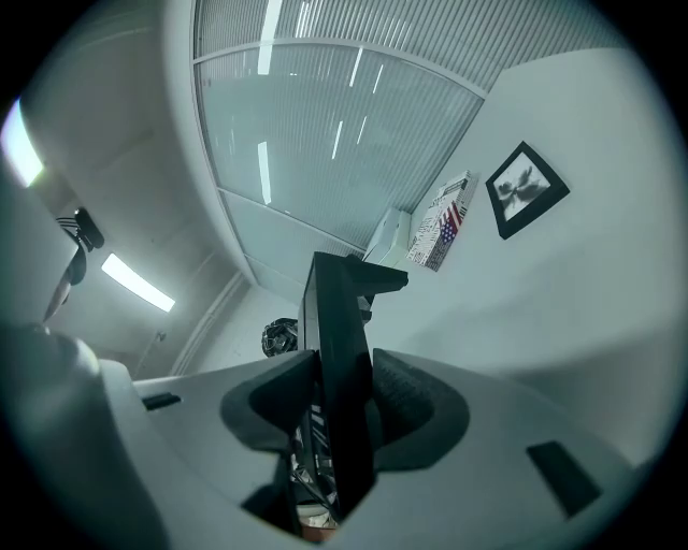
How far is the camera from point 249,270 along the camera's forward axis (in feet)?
8.163

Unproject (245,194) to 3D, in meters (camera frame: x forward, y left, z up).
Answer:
(1.182, 0.825, 0.660)

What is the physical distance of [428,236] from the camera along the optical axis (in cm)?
37.7

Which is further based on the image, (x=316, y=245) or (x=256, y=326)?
(x=256, y=326)

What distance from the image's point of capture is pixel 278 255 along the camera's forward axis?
1749 millimetres

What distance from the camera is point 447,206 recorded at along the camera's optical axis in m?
0.327

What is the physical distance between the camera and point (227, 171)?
1.035 meters

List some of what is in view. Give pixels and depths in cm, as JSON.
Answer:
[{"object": "telephone", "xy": [344, 355], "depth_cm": 9.5}]

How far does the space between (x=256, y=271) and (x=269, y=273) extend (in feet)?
1.236

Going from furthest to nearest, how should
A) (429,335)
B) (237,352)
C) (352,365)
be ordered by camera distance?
1. (237,352)
2. (429,335)
3. (352,365)

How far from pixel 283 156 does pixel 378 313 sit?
3.255 ft

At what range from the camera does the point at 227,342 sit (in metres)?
2.454

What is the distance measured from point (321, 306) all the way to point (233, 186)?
1.591 m

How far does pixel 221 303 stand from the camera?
2531 millimetres

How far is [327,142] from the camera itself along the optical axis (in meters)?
0.673

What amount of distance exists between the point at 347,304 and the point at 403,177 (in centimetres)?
79.6

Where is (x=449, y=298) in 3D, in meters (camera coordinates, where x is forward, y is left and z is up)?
(0.254, -0.187, -0.044)

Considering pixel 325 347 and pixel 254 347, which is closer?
pixel 325 347
